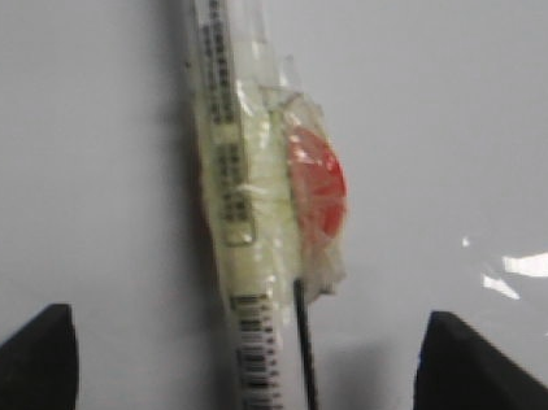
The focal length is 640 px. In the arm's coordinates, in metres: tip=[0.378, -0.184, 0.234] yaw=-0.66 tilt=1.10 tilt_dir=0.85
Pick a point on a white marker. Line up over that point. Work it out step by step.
White marker: pixel (238, 212)
Going straight down, the gripper lands at: (250, 353)
Offset right in the picture ≈ -0.006 m
Offset up in the picture ≈ 0.017 m
Picture right, in the arm's axes = (cos(yaw), sin(yaw)) = (cos(-0.66), sin(-0.66)) = (0.790, -0.613)
Picture up, in the arm's axes = (-sin(yaw), cos(yaw)) = (0.613, 0.790)
Move = offset right × picture right + offset up × picture up = -0.006 × (0.790, -0.613) + 0.017 × (0.613, 0.790) = (0.006, 0.017) m
Goal = tip + move = (0.378, -0.184) + (0.006, 0.017) = (0.384, -0.167) m
Distance to move = √(0.006² + 0.017²) = 0.018 m
Already lined up (within 0.02 m)? 0.018 < 0.02, so yes
